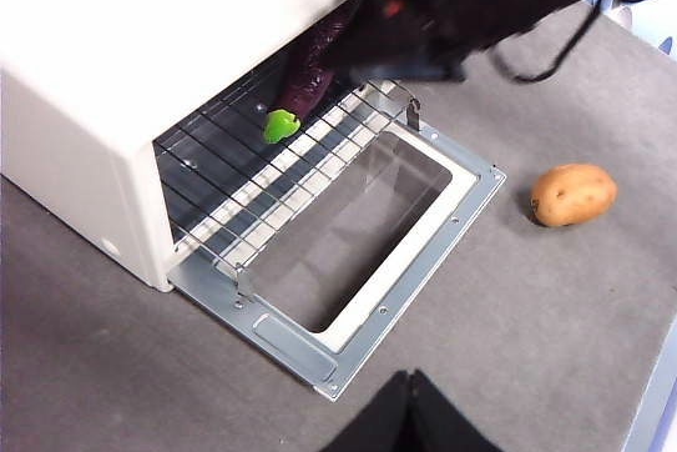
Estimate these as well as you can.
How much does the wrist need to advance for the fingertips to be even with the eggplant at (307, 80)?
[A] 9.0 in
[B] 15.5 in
B

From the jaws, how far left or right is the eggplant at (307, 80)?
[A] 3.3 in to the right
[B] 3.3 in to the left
B

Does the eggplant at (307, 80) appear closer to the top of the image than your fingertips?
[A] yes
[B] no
A

